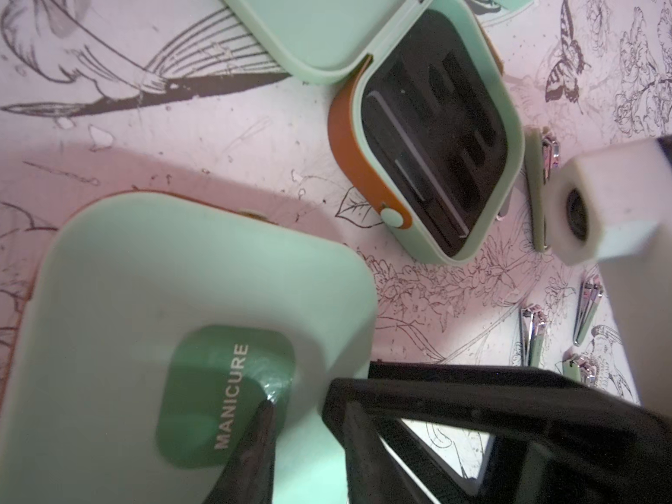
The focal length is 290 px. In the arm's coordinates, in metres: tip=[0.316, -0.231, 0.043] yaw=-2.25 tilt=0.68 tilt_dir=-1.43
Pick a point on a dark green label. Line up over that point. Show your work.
Dark green label: at (188, 394)
Going straight down, the gripper lands at: (303, 410)
Error right in the picture ≈ -0.036 m
Error up in the picture ≈ 0.013 m
Picture right, in the arm's axes = (cos(yaw), sin(yaw)) = (cos(-2.25), sin(-2.25)) = (-0.628, -0.778)
Picture up, in the arm's axes = (-sin(yaw), cos(yaw)) = (0.778, -0.628)
Move = error right × picture right + error up × picture up = -0.036 × (-0.628, -0.778) + 0.013 × (0.778, -0.628) = (0.033, 0.020) m
Target = tip + move = (0.316, -0.231) + (0.033, 0.020) = (0.349, -0.211) m
Distance to move = √(0.033² + 0.020²) = 0.039 m
Lined up before moving (within 0.02 m)? 0.039 ≥ 0.02, so no
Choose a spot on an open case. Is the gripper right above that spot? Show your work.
Open case: at (432, 148)
Going straight down, the gripper lands at: (303, 410)
Error right in the picture ≈ 0.080 m
Error up in the picture ≈ 0.102 m
Picture right, in the arm's axes = (cos(yaw), sin(yaw)) = (cos(-2.25), sin(-2.25)) = (-0.628, -0.778)
Picture up, in the arm's axes = (-sin(yaw), cos(yaw)) = (0.778, -0.628)
Move = error right × picture right + error up × picture up = 0.080 × (-0.628, -0.778) + 0.102 × (0.778, -0.628) = (0.029, -0.126) m
Target = tip + move = (0.316, -0.231) + (0.029, -0.126) = (0.345, -0.357) m
Distance to move = √(0.029² + (-0.126)²) = 0.129 m
Lined up (within 0.02 m)? 0.129 ≥ 0.02, so no
